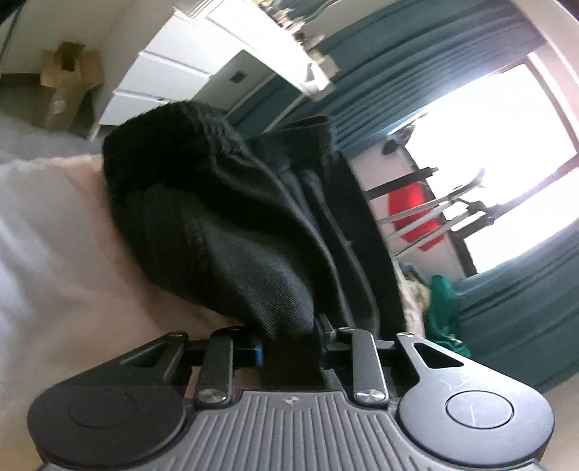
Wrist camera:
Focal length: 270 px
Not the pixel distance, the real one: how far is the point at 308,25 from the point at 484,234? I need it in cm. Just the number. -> 191.3
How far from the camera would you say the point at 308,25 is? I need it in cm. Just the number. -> 130.3
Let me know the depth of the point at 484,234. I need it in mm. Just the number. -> 1574
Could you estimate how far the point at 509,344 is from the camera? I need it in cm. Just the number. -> 134.2
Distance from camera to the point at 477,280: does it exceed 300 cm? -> no
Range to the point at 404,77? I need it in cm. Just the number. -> 144.0
